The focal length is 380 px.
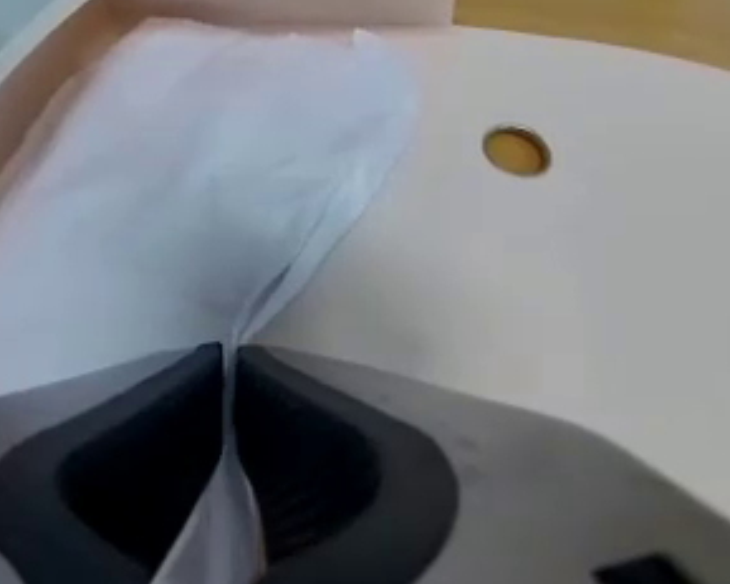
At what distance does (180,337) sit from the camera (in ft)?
0.420

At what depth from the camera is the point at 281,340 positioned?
135 millimetres

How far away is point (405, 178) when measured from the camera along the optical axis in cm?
15.3

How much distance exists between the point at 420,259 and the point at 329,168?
47 mm

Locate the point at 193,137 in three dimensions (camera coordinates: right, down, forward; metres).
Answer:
(-0.068, -0.060, 0.135)

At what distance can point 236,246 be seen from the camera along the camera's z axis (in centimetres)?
13.5

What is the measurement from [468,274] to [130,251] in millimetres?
122

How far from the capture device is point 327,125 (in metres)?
0.143

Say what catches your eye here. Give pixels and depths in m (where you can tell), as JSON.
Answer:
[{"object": "folder", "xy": [625, 264]}, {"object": "sheet", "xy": [170, 200], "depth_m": 0.131}]

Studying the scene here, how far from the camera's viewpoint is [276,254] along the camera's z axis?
0.138m

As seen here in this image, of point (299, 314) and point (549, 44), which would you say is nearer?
point (299, 314)

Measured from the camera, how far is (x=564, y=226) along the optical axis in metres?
0.145

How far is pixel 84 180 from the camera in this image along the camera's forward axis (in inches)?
4.95

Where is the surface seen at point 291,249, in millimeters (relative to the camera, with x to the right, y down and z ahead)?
(-26, -15, 138)

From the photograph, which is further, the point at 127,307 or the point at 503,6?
the point at 503,6

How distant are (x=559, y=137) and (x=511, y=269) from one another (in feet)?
0.217

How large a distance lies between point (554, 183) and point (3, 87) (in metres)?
0.243
